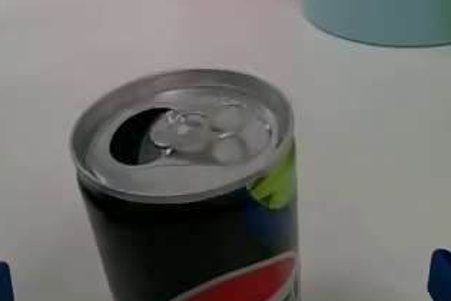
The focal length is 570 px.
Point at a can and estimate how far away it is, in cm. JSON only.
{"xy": [194, 209], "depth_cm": 11.1}
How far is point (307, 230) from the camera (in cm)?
24.1
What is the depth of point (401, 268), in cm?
21.8
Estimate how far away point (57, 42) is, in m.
0.43
